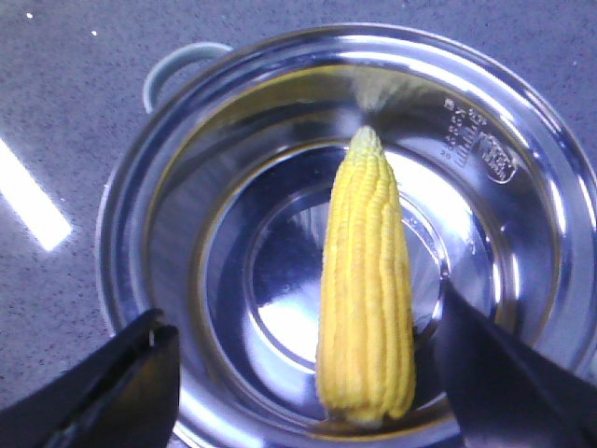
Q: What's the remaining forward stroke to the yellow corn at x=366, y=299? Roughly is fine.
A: Close to 10 centimetres.
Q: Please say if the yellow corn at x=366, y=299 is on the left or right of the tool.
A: I'm going with right.
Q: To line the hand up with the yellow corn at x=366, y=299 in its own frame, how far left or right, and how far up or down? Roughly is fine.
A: Move 3 centimetres right and 5 centimetres down.
